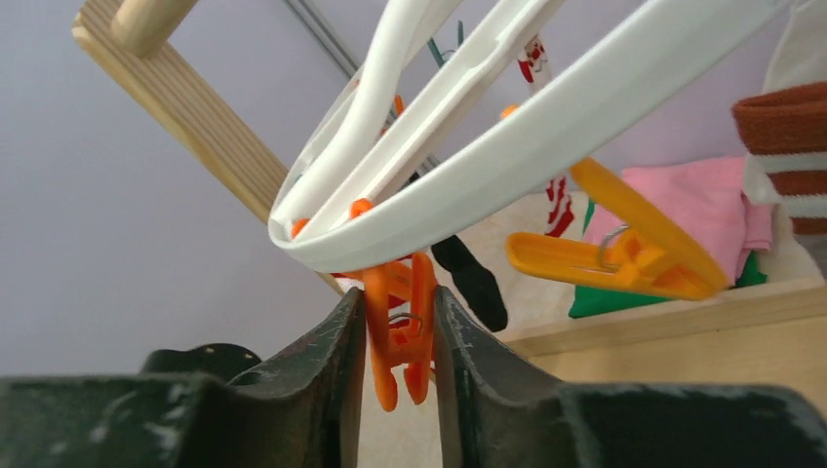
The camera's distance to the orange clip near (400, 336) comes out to 146 mm.
